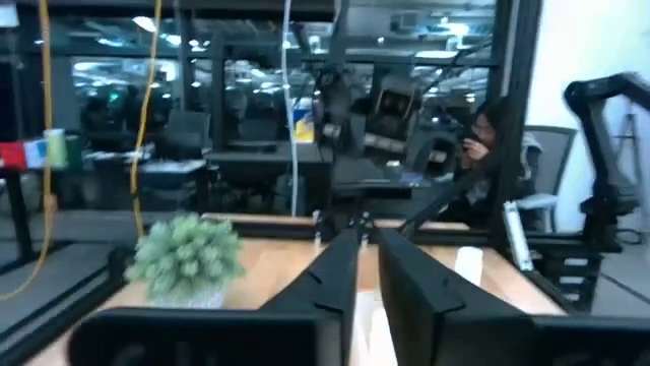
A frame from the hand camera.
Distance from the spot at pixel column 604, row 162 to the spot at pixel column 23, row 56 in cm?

447

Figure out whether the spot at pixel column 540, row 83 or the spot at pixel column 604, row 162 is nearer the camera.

spot at pixel column 604, row 162

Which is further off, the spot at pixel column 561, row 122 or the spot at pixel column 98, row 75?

spot at pixel column 98, row 75

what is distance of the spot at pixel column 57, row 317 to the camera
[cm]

44

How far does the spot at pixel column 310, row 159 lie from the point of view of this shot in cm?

118

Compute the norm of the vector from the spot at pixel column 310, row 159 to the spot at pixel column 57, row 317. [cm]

85

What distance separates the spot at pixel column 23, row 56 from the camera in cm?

314

